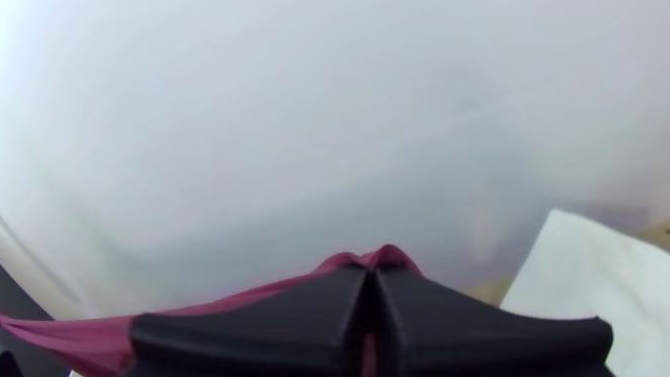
**Question:** How far does the spot at (173, 286) lie from the point of view of this shot (millimeters)? Reply in plain English.
**Answer:** Close to 741 mm.

**Question:** Tell me how far into the scene the spot at (664, 191) sits, measured from the camera. Report lengths in millimeters. Reply in plain English.
**Answer:** It's about 398 mm away.

**Question:** How far into the scene is the spot at (249, 210), counting from the camera (millimeters)? Reply in plain English.
**Answer:** Estimated at 546 mm.

**Question:** Depth estimate for the spot at (180, 271), please. Report lengths in millimeters. Reply in plain English.
**Answer:** 695 mm or so.

**Question:** I'm wondering how far the spot at (173, 286) is from the spot at (482, 101). Report lengths in millimeters. Reply in plain English.
**Answer:** Close to 756 mm.

**Question:** How far off is the spot at (490, 215) from the spot at (664, 191) (millimeters)? Reply in plain English.
**Answer:** That's roughly 356 mm.

**Question:** In this image, is the spot at (490, 215) over 600 mm away from the camera? Answer yes or no.
**Answer:** no

